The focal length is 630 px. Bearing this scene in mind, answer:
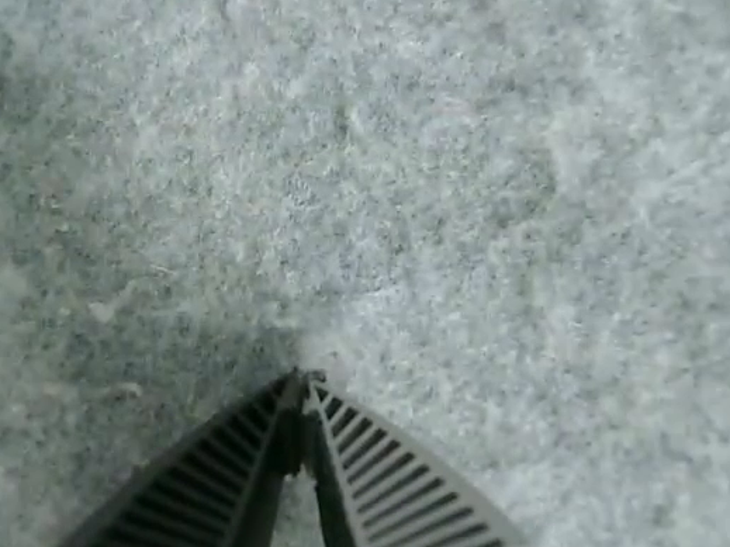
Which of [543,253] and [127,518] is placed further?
[543,253]

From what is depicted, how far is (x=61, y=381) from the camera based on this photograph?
0.143m

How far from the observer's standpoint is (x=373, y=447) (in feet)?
0.335

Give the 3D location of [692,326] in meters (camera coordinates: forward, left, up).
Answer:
(0.129, -0.065, -0.011)

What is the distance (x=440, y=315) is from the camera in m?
0.135

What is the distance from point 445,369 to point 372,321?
0.060ft

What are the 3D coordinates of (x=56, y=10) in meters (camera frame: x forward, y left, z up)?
(0.155, 0.076, 0.065)

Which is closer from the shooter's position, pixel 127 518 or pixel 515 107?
pixel 127 518

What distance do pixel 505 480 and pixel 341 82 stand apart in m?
0.093

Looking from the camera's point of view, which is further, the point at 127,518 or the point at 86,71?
the point at 86,71

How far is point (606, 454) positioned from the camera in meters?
0.128

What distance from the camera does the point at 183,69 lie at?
0.488 feet

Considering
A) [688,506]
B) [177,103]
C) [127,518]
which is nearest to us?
[127,518]

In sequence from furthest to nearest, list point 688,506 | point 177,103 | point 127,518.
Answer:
point 177,103 → point 688,506 → point 127,518

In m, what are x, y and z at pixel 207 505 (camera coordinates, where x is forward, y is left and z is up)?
(0.089, 0.023, -0.033)

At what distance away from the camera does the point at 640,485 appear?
5.00 inches

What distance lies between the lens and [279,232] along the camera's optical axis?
0.141 m

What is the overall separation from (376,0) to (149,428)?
10.9 centimetres

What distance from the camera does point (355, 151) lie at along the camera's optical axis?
14.1cm

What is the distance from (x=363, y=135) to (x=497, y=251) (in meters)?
0.039

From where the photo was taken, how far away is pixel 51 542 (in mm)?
139

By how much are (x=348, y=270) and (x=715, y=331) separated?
0.074 m

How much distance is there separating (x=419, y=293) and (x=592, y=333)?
0.117 ft
